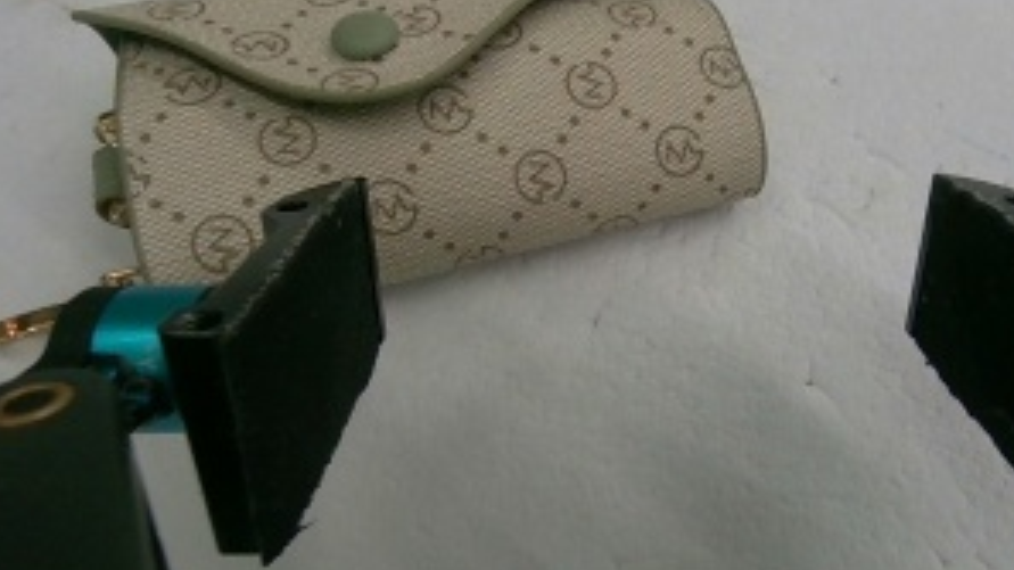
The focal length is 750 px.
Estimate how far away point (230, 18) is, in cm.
11.7
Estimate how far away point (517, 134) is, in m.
0.12
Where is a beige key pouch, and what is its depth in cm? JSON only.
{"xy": [513, 83], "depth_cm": 11.9}
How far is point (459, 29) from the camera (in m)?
0.12
